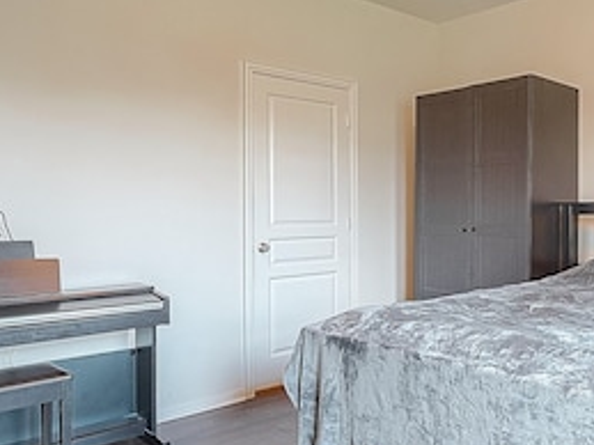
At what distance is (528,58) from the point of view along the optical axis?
434cm

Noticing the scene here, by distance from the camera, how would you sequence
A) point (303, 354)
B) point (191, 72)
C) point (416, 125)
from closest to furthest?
1. point (303, 354)
2. point (191, 72)
3. point (416, 125)

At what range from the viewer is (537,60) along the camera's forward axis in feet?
14.0

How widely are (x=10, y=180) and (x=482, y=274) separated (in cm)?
277

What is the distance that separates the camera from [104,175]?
11.8ft

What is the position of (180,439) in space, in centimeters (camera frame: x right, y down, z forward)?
(-56, 110, 354)

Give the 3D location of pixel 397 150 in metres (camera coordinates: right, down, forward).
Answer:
(0.83, -0.59, 4.85)

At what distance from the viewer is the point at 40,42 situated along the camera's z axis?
3.38 m

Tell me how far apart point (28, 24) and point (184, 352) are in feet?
6.46

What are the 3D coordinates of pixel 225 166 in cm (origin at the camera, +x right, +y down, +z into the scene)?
(-41, -37, 402)

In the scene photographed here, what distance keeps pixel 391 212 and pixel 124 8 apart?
2.38 metres

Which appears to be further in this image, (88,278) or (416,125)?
(416,125)

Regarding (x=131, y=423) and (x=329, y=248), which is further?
(x=329, y=248)

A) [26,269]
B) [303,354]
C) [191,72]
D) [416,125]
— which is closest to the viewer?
[303,354]

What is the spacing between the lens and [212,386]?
4035 millimetres

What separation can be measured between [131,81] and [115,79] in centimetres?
9

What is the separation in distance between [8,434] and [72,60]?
6.01 feet

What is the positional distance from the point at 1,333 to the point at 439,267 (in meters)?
2.67

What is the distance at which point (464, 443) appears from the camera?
2014mm

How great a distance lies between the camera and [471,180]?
4126 mm

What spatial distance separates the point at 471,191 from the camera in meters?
4.13

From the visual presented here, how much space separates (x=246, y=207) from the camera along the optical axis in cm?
411

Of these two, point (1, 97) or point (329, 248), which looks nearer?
point (1, 97)
